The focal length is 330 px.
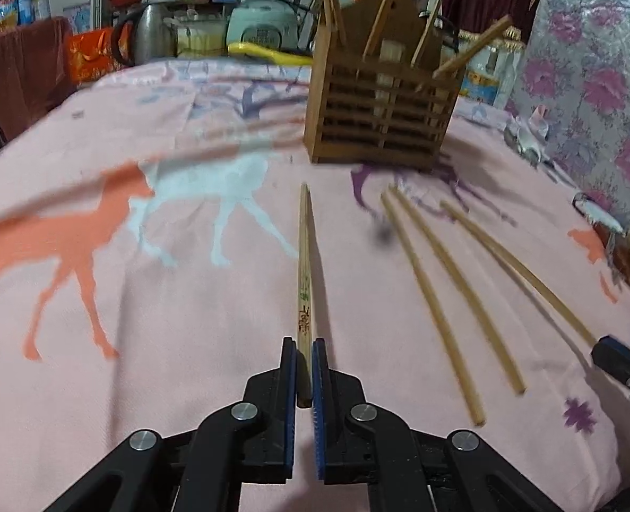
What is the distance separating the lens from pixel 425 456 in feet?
0.217

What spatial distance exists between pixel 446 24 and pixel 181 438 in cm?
122.3

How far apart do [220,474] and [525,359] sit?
0.200m

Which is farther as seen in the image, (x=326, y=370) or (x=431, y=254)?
(x=431, y=254)

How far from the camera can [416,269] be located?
22.1cm

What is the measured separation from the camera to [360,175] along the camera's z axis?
1.007 ft

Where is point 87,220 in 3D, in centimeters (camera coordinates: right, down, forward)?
(-17.0, -2.8, 20.1)

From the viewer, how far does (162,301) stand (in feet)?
0.541

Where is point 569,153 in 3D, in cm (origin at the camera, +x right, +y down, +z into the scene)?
(59.2, -24.3, 56.1)

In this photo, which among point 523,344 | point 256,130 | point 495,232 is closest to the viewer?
point 523,344

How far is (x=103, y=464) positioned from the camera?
0.050 meters

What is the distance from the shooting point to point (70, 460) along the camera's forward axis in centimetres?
9.0

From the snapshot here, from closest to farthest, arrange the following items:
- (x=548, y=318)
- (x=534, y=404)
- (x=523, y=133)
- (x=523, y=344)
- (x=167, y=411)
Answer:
1. (x=167, y=411)
2. (x=534, y=404)
3. (x=523, y=344)
4. (x=548, y=318)
5. (x=523, y=133)

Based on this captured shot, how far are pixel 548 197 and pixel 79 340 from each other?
0.549 m

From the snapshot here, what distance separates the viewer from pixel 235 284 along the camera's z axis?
0.605 feet

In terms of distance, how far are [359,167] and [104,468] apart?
31.5cm

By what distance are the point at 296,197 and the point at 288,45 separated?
2.567 ft

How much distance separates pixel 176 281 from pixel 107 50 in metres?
2.023

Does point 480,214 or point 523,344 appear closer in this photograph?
point 523,344

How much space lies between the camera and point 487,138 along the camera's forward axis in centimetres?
53.0

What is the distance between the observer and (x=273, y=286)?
0.620 ft

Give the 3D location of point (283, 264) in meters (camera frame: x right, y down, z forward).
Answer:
(-0.020, 0.005, 0.204)

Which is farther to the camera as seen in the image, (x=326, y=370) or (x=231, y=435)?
(x=326, y=370)
